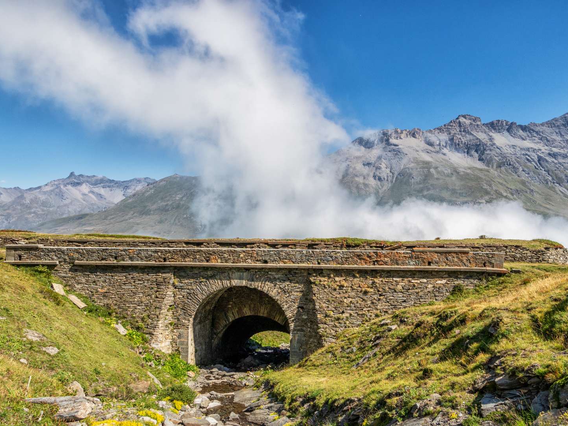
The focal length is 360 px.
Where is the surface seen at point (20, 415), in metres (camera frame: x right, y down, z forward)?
(-7.12, 5.50, 9.85)

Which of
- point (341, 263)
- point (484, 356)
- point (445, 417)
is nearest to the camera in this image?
point (445, 417)

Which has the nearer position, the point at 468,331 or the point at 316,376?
the point at 468,331

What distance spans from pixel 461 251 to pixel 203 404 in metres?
16.3

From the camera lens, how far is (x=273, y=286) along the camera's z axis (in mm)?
22143

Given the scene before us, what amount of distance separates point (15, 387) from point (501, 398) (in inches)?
524

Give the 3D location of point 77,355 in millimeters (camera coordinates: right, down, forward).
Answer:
(-8685, 5998, 15306)

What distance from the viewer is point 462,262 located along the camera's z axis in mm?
20735

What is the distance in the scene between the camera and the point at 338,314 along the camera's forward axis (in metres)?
21.2

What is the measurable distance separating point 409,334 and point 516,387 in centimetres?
765

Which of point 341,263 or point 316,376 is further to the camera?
point 341,263

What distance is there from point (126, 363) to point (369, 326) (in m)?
12.5

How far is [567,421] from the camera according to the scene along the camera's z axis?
19.8ft

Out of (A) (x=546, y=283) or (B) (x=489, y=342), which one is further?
(A) (x=546, y=283)

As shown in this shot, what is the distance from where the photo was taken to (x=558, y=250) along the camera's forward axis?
25.2m

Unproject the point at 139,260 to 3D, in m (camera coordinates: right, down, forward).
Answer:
(-9.24, 3.09, 23.24)

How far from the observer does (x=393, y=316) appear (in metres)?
19.2

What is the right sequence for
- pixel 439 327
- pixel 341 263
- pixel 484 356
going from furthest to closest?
pixel 341 263 → pixel 439 327 → pixel 484 356

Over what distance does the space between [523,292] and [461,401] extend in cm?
788

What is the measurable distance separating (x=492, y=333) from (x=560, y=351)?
8.78 ft

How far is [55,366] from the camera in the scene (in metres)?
13.6

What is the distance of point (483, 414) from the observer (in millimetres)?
7599

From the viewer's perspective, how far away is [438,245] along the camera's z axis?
26.2 metres
